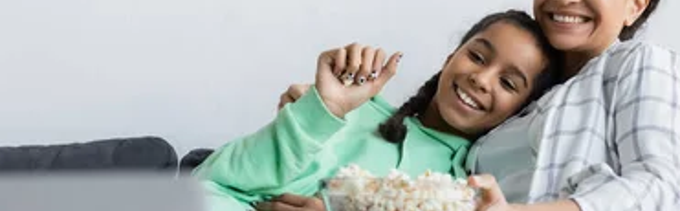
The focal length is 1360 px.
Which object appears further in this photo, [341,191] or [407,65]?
[407,65]

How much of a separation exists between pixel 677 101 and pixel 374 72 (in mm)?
382

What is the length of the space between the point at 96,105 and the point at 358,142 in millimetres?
707

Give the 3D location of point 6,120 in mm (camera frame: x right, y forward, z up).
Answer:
(-575, 2337, -25)

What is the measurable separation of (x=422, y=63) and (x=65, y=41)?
626 millimetres

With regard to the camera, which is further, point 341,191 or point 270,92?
point 270,92

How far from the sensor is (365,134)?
1.83 meters

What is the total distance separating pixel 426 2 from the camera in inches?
95.3

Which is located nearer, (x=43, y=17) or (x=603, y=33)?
(x=603, y=33)

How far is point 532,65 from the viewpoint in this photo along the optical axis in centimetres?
182

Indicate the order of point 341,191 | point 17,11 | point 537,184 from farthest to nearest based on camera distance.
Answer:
point 17,11 → point 537,184 → point 341,191

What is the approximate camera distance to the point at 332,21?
2.39 metres

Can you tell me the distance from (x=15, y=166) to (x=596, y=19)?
944mm

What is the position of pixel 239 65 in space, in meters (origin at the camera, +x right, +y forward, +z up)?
(-0.18, 2.39, 0.07)

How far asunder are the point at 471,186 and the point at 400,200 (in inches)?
3.5

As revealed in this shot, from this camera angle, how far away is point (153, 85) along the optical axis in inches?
93.2

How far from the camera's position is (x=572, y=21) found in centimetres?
181

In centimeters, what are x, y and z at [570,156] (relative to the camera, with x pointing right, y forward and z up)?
(28, 164, -6)

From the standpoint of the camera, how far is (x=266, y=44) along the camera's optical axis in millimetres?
2383

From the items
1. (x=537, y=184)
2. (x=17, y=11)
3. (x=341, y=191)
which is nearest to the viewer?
(x=341, y=191)

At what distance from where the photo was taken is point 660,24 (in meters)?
2.47

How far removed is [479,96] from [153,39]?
2.51ft

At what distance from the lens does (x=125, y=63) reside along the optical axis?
7.76 ft
